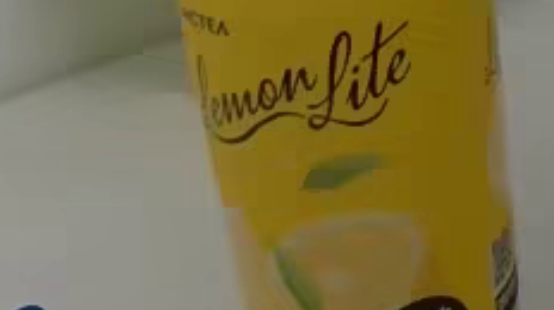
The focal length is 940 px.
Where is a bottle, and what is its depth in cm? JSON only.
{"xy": [340, 41], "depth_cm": 16.3}
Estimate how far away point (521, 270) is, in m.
0.33
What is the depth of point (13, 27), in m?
0.52
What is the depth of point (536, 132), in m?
0.42
